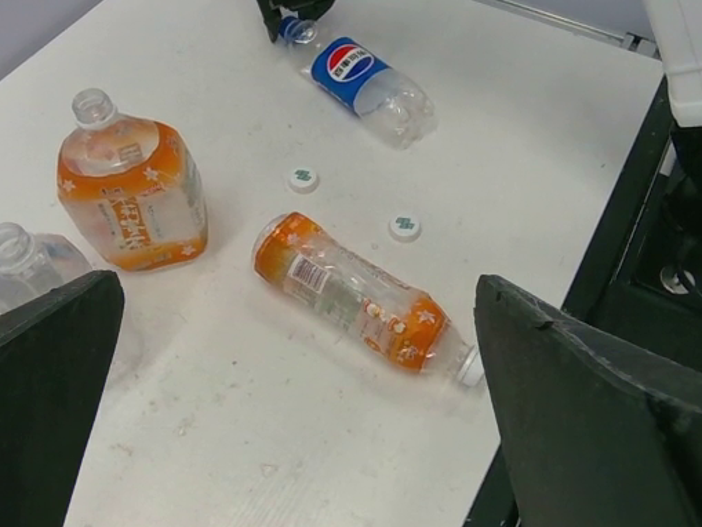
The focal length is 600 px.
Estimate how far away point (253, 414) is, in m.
0.496
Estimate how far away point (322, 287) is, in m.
0.505
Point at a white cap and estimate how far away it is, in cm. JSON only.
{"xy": [468, 375], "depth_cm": 47.5}
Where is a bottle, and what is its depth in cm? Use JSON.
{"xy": [382, 312], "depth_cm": 48.3}
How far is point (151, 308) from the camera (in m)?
0.557
